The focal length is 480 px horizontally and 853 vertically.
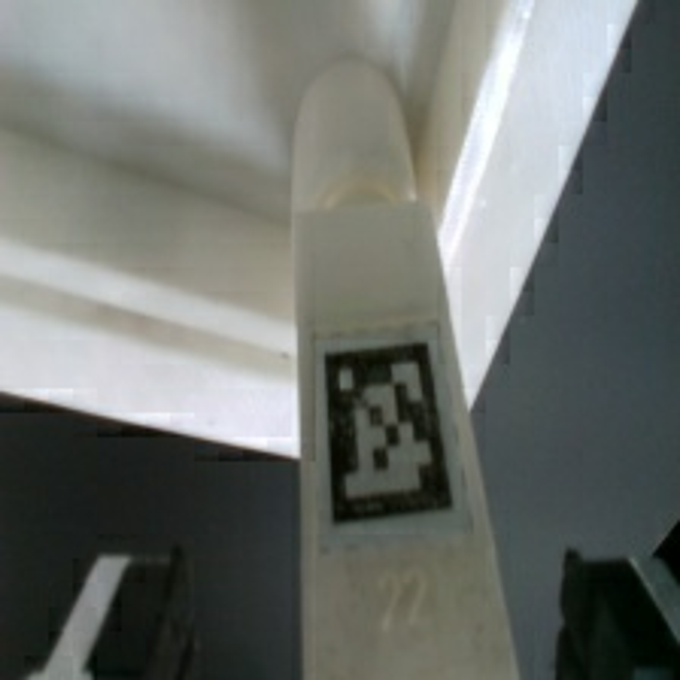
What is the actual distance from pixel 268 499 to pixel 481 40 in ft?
0.468

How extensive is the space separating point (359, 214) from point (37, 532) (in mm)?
187

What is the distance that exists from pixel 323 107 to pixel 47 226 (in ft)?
0.240

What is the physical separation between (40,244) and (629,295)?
184 mm

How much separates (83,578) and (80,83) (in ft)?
0.502

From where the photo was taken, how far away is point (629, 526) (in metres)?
0.229

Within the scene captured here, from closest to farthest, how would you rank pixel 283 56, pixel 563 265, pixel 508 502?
1. pixel 283 56
2. pixel 563 265
3. pixel 508 502

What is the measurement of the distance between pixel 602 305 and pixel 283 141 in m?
0.117

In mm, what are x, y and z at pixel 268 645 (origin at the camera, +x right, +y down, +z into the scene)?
(-42, 96, 263)

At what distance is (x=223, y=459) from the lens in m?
0.197

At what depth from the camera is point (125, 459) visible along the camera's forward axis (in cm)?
19.4

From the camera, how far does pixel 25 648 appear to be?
0.832ft

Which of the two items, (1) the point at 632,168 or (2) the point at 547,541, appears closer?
(1) the point at 632,168

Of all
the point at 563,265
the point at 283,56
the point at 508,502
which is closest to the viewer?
the point at 283,56

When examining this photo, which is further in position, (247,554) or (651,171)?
(247,554)

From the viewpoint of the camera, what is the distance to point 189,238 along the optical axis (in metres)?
0.135

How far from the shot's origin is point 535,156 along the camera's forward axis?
112 mm

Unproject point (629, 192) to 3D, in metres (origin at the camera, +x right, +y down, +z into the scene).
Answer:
(0.090, -0.025, 0.152)

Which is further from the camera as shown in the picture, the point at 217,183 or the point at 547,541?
the point at 547,541

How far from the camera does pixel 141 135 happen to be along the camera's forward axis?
0.135 meters

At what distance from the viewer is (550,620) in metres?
0.264

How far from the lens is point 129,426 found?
0.611 feet

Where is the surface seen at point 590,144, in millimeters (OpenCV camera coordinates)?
(74, -32, 144)
